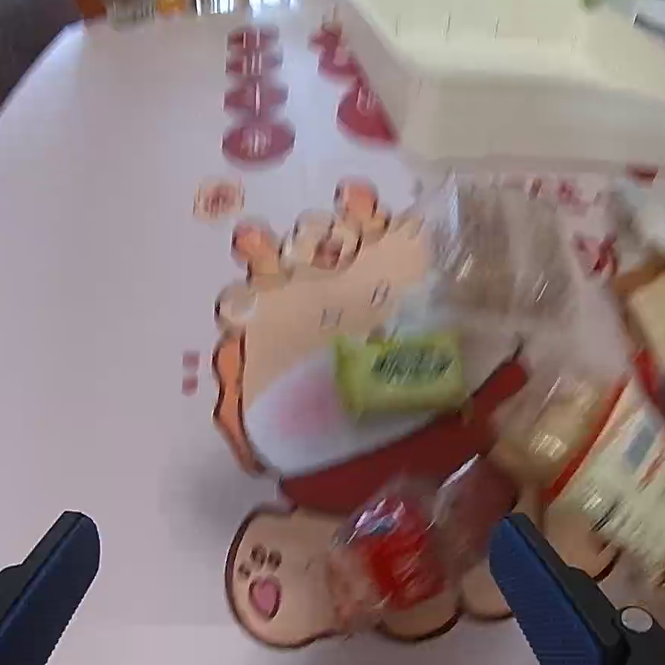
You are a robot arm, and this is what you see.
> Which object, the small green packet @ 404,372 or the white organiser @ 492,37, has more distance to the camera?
white organiser
